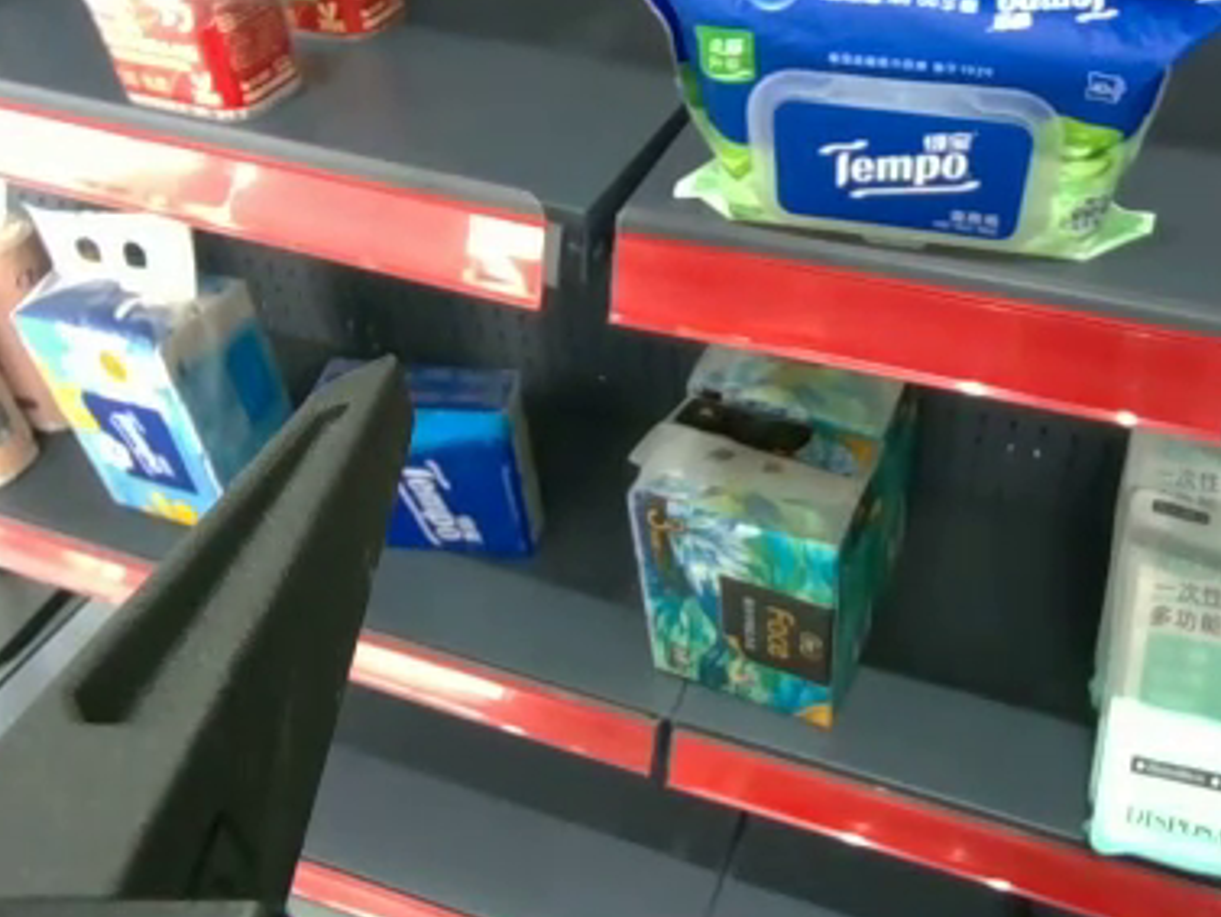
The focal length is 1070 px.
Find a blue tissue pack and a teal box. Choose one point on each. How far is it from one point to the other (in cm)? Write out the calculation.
Blue tissue pack: at (471, 481), depth ~ 71.9 cm
Teal box: at (160, 371), depth ~ 68.3 cm
Difference in the image plane ~ 20.6 cm
Depth difference = 71.9 - 68.3 = 3.6 cm
Total distance = sqrt(difference in the image plane**2 + depth difference**2) = sqrt(20.6**2 + 3.6**2) = 20.9 cm
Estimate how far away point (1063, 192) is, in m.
0.385
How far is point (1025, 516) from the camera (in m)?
0.814
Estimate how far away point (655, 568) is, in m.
0.630
